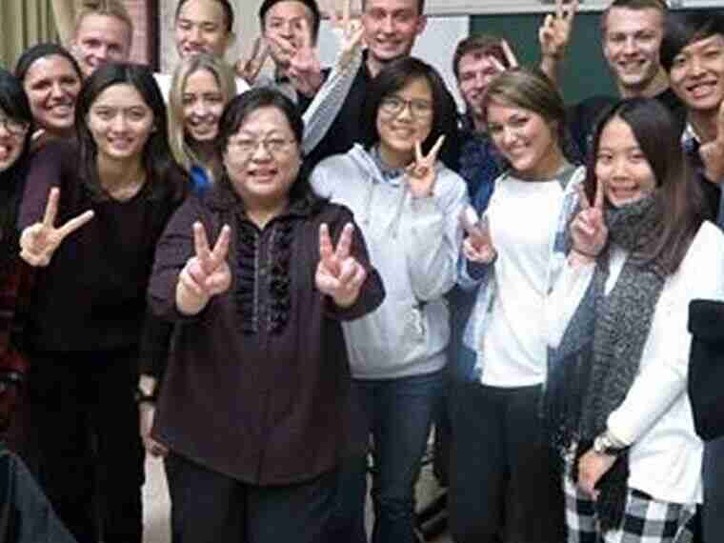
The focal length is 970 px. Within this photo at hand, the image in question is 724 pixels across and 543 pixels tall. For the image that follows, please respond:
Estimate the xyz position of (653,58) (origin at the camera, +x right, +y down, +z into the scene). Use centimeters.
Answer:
(73, -54, 242)

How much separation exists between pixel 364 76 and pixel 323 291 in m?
0.88

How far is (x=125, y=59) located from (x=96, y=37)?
0.10 metres

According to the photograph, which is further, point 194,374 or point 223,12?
point 223,12

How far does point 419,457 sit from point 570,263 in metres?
0.67

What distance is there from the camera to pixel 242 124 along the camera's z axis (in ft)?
6.63

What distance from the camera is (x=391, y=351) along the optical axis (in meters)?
2.28

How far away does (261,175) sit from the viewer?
2.01m

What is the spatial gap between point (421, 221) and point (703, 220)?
64cm

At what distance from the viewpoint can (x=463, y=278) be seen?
2.29 meters

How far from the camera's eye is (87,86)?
229 centimetres

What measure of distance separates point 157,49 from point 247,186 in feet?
13.6

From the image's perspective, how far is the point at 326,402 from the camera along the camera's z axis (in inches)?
79.0

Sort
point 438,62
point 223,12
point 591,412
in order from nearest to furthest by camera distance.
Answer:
point 591,412, point 223,12, point 438,62

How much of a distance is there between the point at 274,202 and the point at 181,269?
246 millimetres

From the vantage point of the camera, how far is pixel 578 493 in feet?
6.75

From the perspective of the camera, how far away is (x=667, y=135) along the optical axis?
193cm

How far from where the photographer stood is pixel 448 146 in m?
2.52

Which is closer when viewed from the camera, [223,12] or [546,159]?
[546,159]

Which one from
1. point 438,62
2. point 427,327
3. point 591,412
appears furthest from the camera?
point 438,62

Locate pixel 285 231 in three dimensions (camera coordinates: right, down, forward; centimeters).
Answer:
(-16, -8, 202)

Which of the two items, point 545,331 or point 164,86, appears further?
point 164,86

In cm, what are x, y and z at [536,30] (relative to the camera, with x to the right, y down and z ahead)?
(87, -120, 480)
